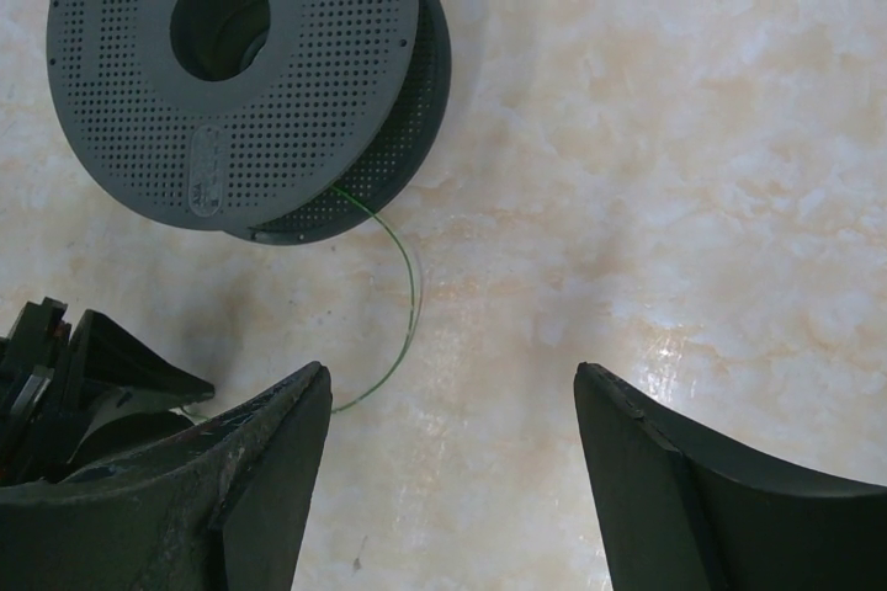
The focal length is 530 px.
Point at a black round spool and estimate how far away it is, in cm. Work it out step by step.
Location: (224, 97)
Edge pixels: (60, 121), (439, 121)
Apparent span = 439 − 60 = 379 px
True span ≈ 19.4 cm
Depth = focal length × true span ÷ apparent span = 530 × 19.4 ÷ 379 = 27.1 cm
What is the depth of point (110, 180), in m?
0.262
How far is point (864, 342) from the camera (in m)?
0.254
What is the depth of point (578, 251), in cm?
28.2
